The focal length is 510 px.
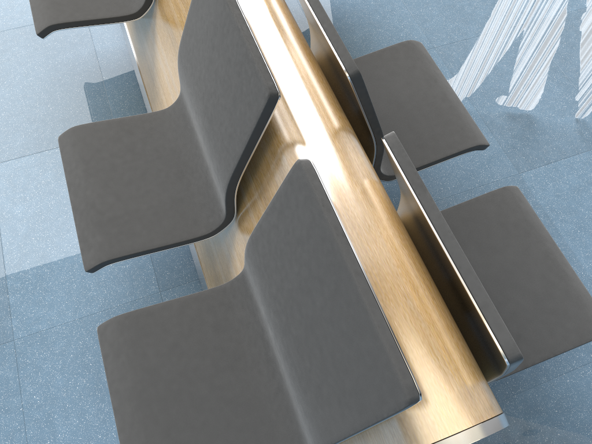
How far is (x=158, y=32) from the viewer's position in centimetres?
190

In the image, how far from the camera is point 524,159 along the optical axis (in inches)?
83.2

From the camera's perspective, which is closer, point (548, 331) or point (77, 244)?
point (548, 331)

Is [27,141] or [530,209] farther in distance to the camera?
[27,141]

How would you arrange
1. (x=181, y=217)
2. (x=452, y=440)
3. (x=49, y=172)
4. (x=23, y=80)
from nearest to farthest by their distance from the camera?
(x=452, y=440) < (x=181, y=217) < (x=49, y=172) < (x=23, y=80)

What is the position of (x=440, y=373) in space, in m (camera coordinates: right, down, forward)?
(0.26, 0.27, 0.92)

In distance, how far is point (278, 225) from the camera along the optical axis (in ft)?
3.56

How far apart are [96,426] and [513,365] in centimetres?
128

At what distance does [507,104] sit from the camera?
7.23ft

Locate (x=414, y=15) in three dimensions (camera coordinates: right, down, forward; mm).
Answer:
(577, -1001, 2489)

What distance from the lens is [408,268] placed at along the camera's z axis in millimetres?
1017

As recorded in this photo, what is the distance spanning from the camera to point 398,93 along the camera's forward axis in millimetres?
1734

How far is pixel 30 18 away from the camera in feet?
7.85

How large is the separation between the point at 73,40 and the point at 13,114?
18.2 inches

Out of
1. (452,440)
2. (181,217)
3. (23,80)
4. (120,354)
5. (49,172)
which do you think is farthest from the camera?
(23,80)

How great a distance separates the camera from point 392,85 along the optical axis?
1.75m

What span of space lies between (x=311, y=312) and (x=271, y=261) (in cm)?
18

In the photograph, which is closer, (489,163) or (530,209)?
(530,209)

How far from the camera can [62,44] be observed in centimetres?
232

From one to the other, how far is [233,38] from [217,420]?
0.91 metres

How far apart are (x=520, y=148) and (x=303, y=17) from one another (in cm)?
117

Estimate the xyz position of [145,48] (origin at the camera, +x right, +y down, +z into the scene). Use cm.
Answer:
(-61, -70, 208)

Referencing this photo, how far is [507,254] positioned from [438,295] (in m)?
0.54
